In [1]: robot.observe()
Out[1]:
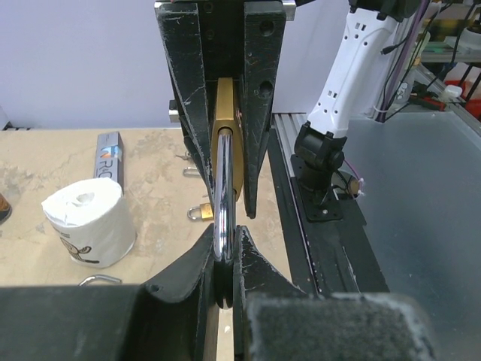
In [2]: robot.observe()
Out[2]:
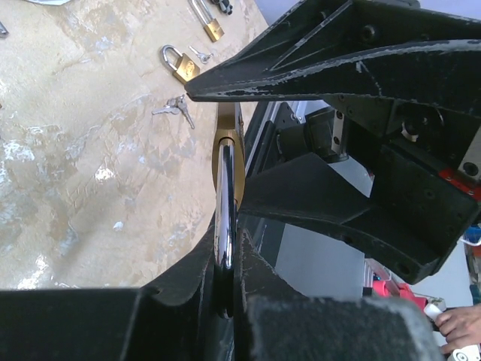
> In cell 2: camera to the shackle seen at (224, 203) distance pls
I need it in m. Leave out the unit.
0.111
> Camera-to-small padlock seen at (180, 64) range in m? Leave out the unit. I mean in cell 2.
0.379
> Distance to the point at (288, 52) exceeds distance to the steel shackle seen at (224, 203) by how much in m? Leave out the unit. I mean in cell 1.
0.611
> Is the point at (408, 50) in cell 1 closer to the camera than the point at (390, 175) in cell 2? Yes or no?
No.
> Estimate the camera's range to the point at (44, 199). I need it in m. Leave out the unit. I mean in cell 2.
0.244
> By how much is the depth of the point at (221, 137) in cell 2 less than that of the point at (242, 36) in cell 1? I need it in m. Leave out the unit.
0.035
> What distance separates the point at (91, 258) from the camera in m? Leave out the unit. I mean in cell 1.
0.461
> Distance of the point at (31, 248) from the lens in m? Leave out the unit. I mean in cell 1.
0.507
